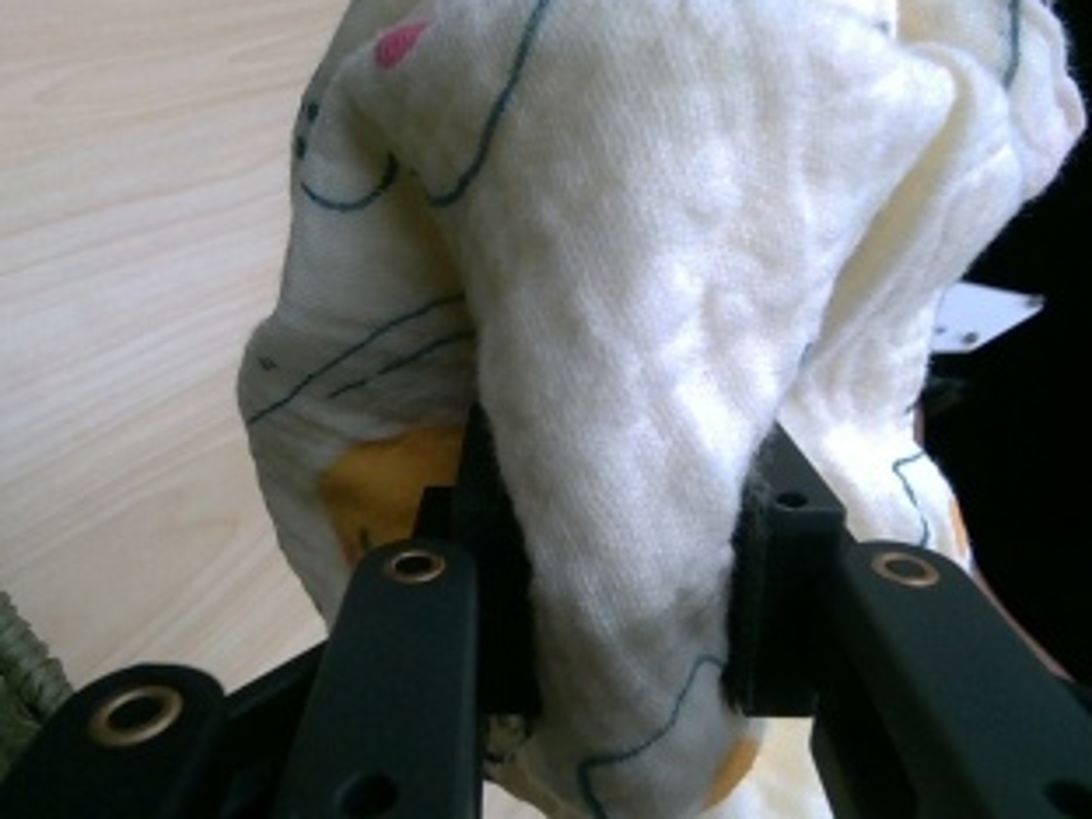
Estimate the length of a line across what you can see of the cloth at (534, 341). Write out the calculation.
Physical size ≈ 8.9 cm
Opposite edges: (283, 284), (910, 427)
Size in pixels = sqrt((910 - 283)^2 + (427 - 284)^2) = 643 px
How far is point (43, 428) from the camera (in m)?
0.26
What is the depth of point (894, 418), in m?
0.11
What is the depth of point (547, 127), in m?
0.07
